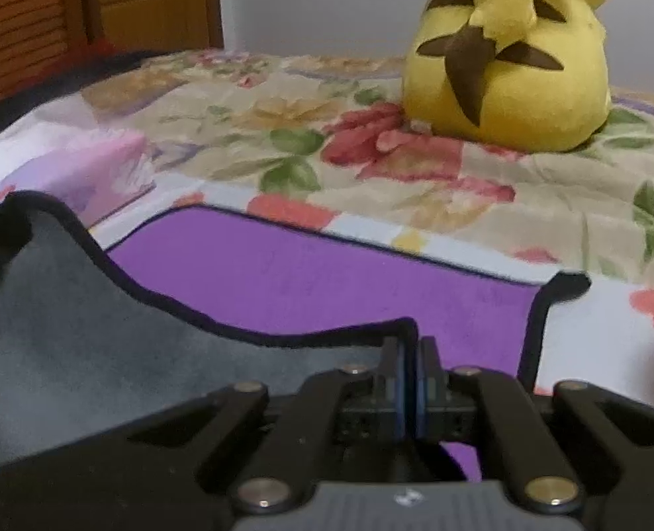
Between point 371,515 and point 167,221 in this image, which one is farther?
point 167,221

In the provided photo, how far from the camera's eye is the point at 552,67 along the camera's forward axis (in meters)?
0.42

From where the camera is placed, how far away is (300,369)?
0.622 feet

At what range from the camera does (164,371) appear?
19.9 centimetres

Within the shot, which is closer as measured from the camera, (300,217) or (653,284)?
(653,284)

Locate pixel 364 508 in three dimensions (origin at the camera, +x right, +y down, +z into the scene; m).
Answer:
(0.004, 0.030, 0.056)

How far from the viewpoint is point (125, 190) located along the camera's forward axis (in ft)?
1.31

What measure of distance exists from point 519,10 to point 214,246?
1.120 ft

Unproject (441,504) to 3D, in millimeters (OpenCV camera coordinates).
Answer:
(13, 30, 55)

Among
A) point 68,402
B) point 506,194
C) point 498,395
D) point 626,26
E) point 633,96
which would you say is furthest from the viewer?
point 626,26

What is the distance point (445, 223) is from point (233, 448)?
32.7 centimetres

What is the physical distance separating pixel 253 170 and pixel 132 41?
4.391 ft

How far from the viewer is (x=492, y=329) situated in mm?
241

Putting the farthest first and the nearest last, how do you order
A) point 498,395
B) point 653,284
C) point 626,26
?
1. point 626,26
2. point 653,284
3. point 498,395

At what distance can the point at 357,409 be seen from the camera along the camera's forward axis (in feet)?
0.30

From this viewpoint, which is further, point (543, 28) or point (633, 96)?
point (633, 96)

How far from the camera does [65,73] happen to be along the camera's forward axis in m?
0.77

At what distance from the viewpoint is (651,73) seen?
1.13m

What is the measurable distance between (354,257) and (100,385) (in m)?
0.17

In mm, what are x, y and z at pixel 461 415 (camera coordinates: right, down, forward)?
(25, 30, 90)

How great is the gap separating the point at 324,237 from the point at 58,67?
77.3 centimetres

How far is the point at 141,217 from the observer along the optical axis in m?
0.38

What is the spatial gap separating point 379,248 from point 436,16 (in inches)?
12.47
